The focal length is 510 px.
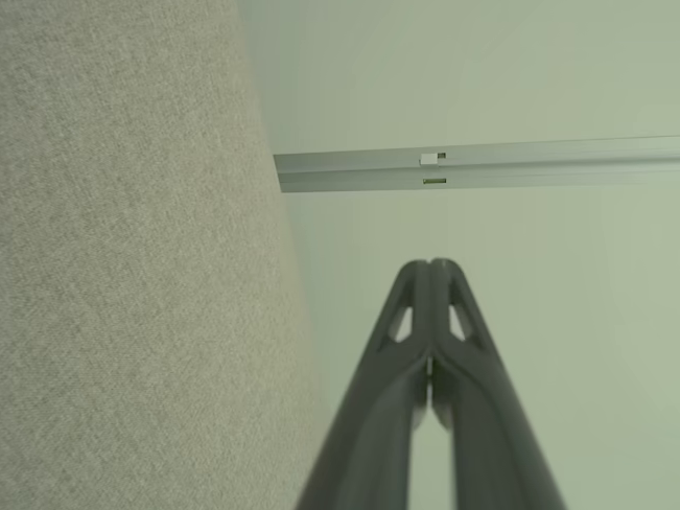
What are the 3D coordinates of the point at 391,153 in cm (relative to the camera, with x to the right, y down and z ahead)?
(7.2, -13.9, 70.9)

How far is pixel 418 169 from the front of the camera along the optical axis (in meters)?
0.715

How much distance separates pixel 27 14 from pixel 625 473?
3.667 feet

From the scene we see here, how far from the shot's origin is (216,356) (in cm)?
29.8

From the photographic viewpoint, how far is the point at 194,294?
27.8cm

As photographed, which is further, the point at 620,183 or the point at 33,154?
the point at 620,183

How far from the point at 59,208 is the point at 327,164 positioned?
575 millimetres

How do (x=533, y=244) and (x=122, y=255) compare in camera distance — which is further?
(x=533, y=244)

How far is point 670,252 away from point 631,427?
14.65 inches

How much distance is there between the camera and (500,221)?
727 millimetres

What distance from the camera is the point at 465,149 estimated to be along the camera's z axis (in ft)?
2.222

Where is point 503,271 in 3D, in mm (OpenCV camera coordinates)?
(253, 26, 772)

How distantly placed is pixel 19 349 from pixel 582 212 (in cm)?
68.3

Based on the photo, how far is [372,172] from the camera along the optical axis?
734 millimetres

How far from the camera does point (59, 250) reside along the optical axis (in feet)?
0.627

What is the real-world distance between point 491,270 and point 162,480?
622mm

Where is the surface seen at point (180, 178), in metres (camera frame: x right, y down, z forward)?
(-0.077, -0.038, 0.269)

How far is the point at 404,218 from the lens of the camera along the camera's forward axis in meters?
0.766

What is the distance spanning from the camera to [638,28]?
549 mm

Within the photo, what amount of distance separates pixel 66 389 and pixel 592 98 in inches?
24.48

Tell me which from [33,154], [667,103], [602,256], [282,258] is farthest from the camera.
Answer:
[602,256]

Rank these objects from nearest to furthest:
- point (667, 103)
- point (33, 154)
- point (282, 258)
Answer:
point (33, 154) < point (282, 258) < point (667, 103)

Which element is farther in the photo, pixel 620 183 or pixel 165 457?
pixel 620 183
